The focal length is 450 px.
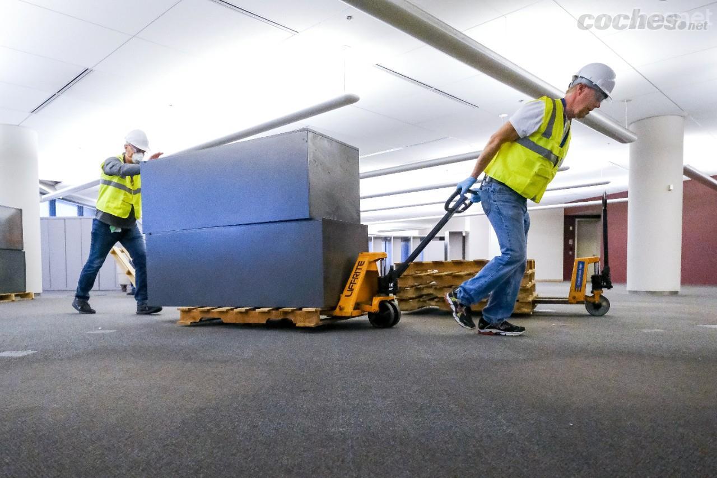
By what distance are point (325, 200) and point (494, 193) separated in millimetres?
1433

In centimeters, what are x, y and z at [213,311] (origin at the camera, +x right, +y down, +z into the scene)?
(-134, 67, 415)

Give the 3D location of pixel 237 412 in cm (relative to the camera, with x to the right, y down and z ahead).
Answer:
(-42, 61, 157)

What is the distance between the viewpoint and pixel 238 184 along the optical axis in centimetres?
405

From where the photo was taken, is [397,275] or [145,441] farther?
[397,275]

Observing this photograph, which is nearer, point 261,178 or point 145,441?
point 145,441

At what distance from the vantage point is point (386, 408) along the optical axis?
1593 millimetres

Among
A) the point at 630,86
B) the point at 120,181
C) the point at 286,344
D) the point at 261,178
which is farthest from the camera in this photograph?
the point at 630,86

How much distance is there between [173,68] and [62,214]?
16.5 metres

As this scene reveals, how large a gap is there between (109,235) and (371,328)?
3.43m

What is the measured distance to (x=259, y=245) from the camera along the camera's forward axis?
3.96m

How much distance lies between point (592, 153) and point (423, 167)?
458cm

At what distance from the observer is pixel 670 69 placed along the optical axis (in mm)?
7059

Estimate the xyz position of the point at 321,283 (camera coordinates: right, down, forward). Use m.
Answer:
(-0.31, 0.37, 3.68)

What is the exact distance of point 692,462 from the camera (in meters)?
1.13

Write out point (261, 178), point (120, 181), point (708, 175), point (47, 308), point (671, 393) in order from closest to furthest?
point (671, 393), point (261, 178), point (120, 181), point (47, 308), point (708, 175)

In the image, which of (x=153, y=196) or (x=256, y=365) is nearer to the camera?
(x=256, y=365)

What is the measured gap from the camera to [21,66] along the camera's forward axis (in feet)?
22.4

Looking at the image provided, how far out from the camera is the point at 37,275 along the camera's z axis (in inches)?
377

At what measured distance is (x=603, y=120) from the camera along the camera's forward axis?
7910 mm

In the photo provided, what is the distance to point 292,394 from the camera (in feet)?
5.83

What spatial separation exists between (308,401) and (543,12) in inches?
217

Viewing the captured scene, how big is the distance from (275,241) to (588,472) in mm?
3122
